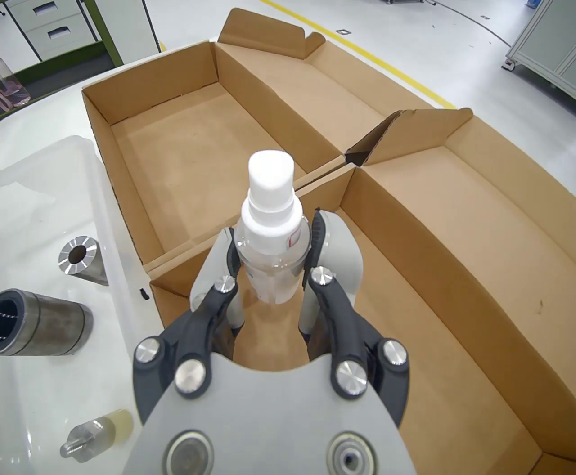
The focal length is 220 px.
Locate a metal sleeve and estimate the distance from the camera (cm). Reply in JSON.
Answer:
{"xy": [81, 258], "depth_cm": 19.6}

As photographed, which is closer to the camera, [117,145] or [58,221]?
[58,221]

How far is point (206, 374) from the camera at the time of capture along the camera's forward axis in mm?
56

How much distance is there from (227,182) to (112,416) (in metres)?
0.256

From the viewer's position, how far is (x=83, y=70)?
76.3 cm

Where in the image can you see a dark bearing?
(40, 321)

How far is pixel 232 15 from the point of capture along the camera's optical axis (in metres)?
0.315

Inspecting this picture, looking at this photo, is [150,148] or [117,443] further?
[150,148]

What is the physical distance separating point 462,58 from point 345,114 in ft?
7.067

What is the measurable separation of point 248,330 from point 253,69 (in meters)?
0.330

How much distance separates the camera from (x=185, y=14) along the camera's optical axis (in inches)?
76.12

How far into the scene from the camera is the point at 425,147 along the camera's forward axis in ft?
0.861

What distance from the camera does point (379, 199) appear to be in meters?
0.203

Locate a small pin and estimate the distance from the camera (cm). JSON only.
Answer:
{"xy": [90, 438], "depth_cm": 13.3}

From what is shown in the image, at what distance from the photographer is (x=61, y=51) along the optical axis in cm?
115.0

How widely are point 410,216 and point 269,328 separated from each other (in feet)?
0.539

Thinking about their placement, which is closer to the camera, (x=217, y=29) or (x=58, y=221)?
(x=58, y=221)

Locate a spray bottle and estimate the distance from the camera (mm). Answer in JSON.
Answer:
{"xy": [271, 234], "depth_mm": 86}

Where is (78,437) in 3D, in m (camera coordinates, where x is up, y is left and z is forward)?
(-0.150, 0.144, 0.130)

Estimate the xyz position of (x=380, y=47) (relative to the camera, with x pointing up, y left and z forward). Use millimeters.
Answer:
(1390, -770, 1568)

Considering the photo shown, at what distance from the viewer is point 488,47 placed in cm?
163.6
